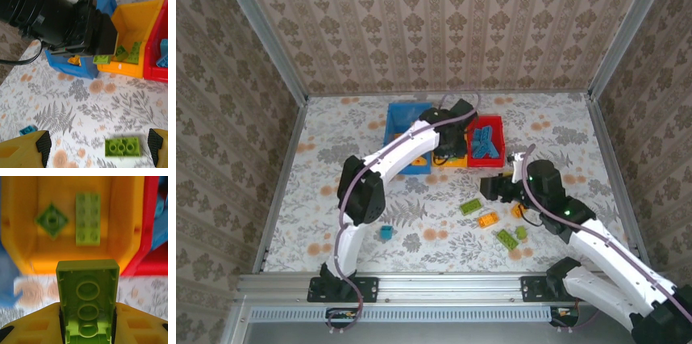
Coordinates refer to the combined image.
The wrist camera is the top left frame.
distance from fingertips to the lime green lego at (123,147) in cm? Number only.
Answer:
17.9
